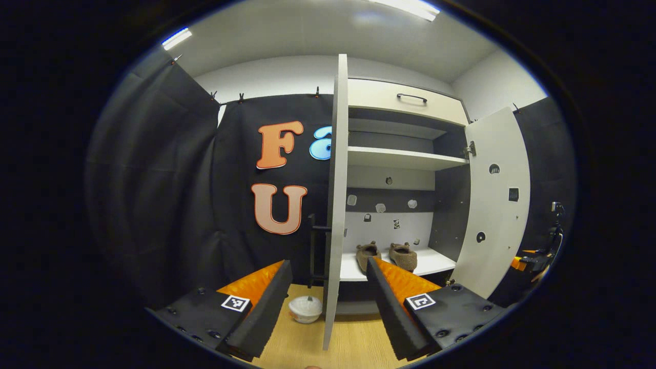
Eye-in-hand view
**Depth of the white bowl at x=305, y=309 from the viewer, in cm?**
43.7 centimetres

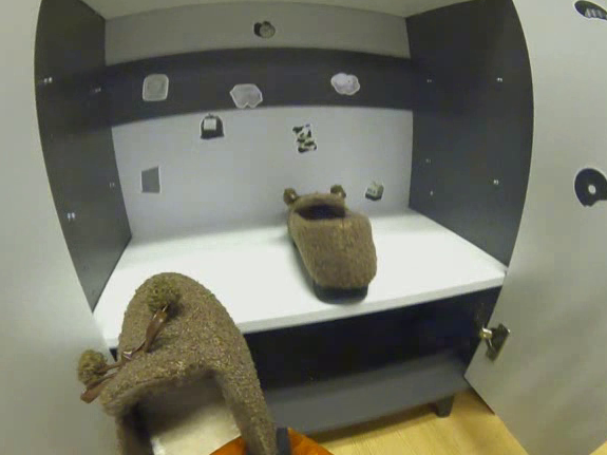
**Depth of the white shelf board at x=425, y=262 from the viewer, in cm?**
38.7 centimetres

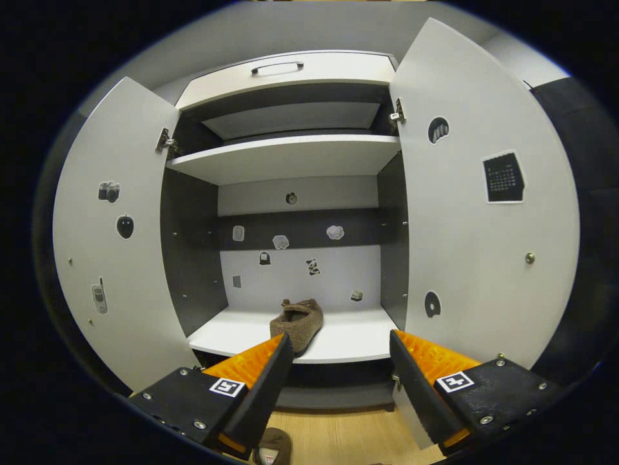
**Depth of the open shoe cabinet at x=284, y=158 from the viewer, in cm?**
41.7 centimetres

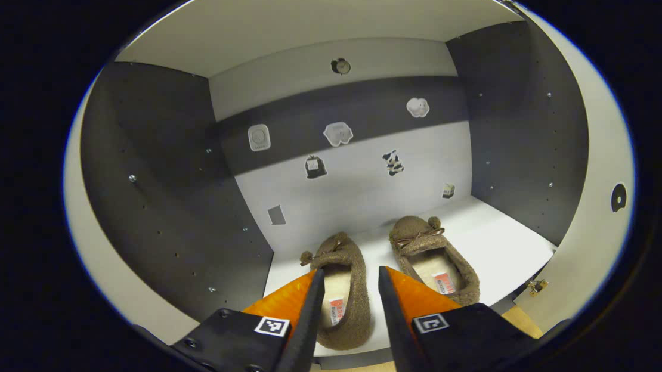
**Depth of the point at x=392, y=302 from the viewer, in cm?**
8.6 centimetres

